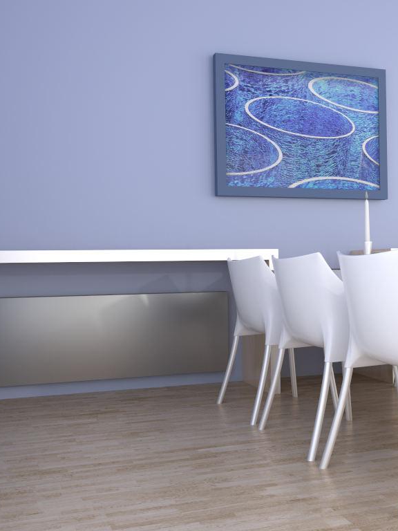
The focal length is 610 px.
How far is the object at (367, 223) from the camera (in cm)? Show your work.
Edge pixels: (366, 192), (366, 254)
Real span ≈ 27.7 cm
Span in pixels = 254 − 192 = 62 px
Distance from the camera = focal length × real span ÷ span in pixels = 610 × 27.7 ÷ 62 = 272.5 cm
